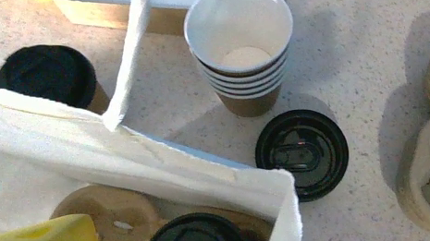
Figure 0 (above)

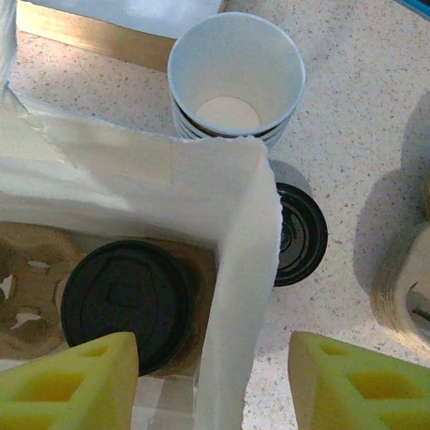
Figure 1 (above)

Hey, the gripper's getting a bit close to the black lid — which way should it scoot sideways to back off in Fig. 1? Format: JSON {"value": "right"}
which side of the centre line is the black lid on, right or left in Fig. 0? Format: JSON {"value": "right"}
